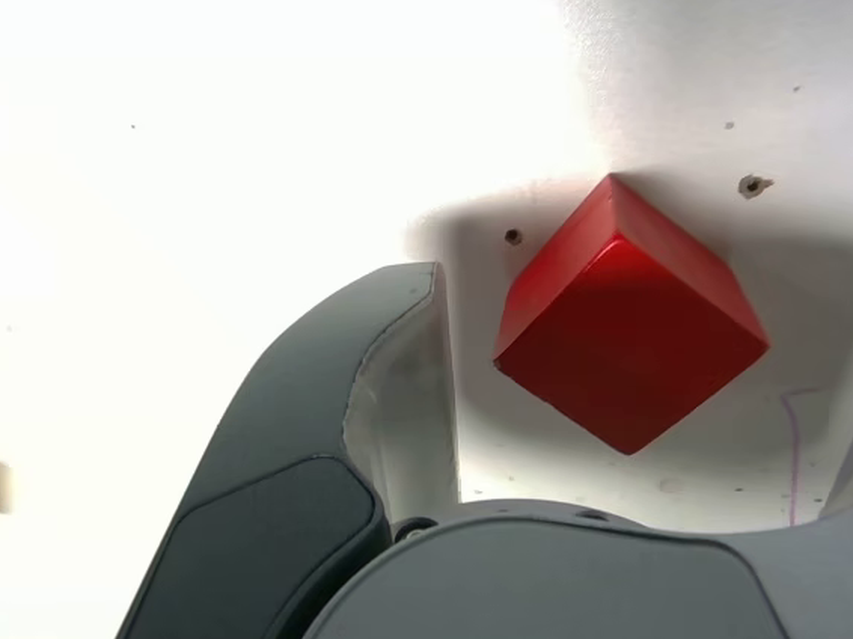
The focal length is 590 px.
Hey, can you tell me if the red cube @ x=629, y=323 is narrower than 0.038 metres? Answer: No.
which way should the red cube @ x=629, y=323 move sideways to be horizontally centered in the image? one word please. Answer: left
